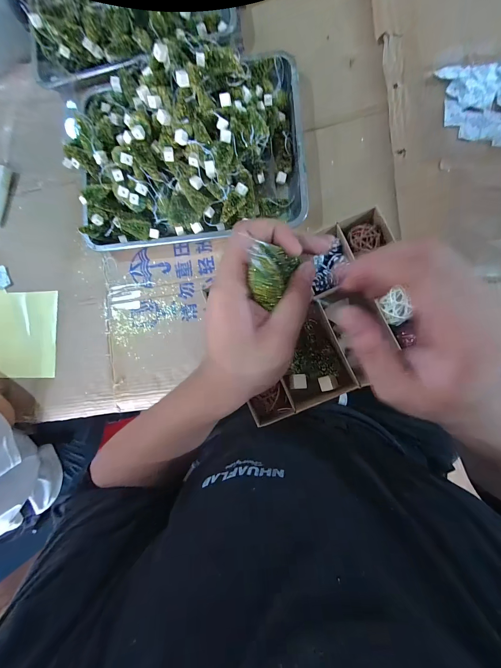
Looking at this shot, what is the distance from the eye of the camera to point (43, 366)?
588 mm

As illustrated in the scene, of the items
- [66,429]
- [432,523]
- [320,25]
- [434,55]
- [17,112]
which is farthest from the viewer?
[66,429]

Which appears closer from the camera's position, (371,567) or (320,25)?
(371,567)

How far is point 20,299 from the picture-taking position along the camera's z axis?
0.601m

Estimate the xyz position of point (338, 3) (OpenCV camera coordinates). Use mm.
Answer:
(170, -640, 530)

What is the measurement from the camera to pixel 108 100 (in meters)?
0.540

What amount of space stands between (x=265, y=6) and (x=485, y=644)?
92.2cm

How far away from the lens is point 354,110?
0.526 m

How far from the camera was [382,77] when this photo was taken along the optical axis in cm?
50.4

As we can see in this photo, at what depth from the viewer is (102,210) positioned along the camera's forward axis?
0.537 metres

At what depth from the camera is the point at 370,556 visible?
168mm

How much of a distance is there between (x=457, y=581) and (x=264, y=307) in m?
0.197

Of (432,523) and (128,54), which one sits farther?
(128,54)

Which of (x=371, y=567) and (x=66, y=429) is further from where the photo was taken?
(x=66, y=429)

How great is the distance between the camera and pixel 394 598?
0.150m

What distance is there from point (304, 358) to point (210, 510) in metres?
0.167

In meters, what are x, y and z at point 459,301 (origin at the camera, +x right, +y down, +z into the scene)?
(0.112, -0.017, 0.146)

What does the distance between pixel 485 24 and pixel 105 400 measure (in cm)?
101.1

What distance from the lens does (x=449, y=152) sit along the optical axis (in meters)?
0.479

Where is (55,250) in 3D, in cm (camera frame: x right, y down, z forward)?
(-43.7, -18.7, 61.5)

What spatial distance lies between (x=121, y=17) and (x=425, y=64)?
1.875ft

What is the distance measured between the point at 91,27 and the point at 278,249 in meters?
0.705

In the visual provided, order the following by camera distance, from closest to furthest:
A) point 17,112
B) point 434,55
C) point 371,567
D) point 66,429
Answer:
point 371,567
point 434,55
point 17,112
point 66,429
